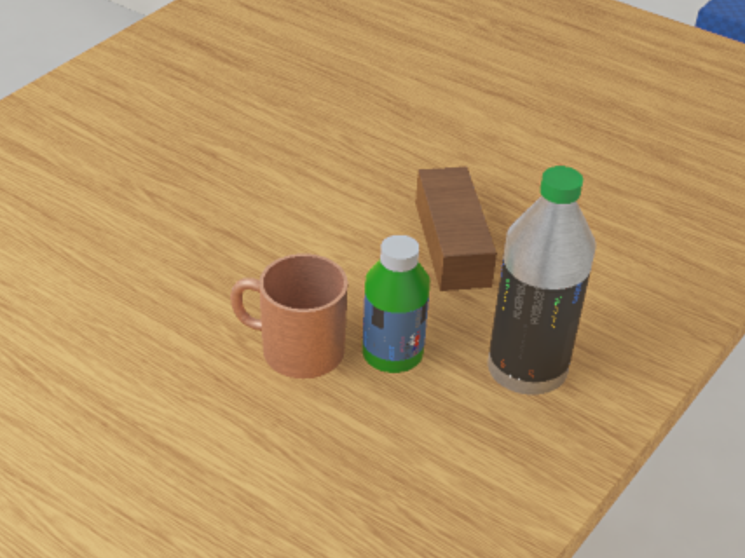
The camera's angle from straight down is 49°.
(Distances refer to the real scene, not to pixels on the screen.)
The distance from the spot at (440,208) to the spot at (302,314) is 8.8 inches.
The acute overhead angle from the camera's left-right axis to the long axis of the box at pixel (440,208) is 81°.
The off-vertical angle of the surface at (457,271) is 0°.
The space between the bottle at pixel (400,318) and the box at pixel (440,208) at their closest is 2.5 inches.
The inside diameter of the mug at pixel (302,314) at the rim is 2.6 inches.
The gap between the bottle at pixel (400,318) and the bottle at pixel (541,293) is 2.2 inches.
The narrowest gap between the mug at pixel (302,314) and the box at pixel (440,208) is 4.3 inches.
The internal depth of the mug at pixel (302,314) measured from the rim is 2.8 inches.
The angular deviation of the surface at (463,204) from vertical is 90°.
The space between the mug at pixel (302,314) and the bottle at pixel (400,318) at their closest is 0.6 inches.
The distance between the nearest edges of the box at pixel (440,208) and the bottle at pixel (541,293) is 2.7 inches.
